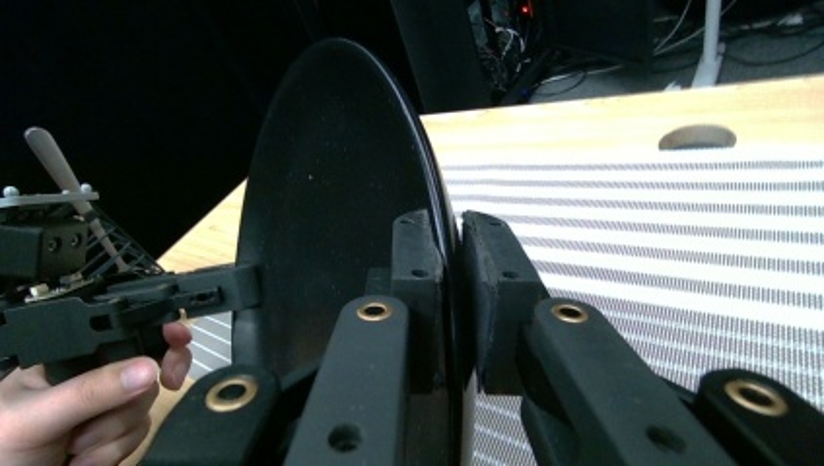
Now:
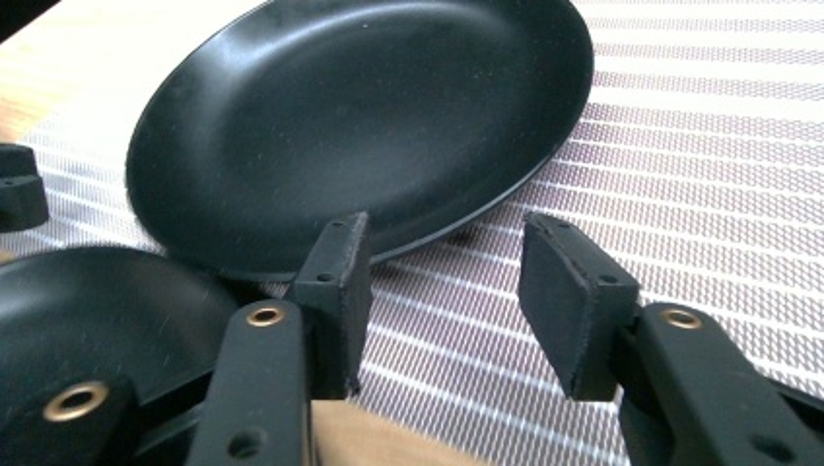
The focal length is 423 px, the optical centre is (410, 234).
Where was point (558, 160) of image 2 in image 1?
hidden
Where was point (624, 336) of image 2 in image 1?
on the gripper
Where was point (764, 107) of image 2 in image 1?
[743, 308]
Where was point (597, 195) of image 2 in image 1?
hidden
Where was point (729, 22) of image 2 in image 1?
[720, 229]
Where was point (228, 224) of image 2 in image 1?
hidden
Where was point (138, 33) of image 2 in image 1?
hidden
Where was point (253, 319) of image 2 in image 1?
on the gripper
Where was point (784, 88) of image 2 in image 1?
[759, 291]
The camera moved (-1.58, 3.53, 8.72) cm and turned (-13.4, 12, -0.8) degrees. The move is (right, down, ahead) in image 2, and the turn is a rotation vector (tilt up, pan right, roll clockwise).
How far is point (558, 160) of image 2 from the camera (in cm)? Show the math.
Match in image 1: hidden, so can't triangulate
Depth ~ 17.3 cm
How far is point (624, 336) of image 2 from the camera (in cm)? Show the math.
Match in image 1: it moves with the camera, so can't triangulate
Depth ~ 7.2 cm
